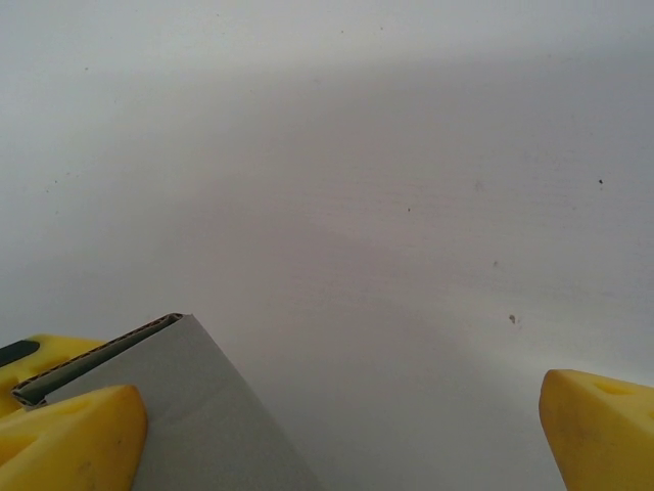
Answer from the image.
The camera sees the point at (405, 439) at a depth of 14.8cm.
The estimated distance from the point at (327, 226) to the point at (49, 93) is 21.7cm.
In this image, the depth of the point at (452, 237) is roughly 15.1cm.
The real-world distance between the point at (405, 439) and the point at (198, 248) is approximately 12.5cm.
In terms of distance to the camera, between the point at (327, 226) and the point at (109, 427) the larger belongs to the point at (327, 226).
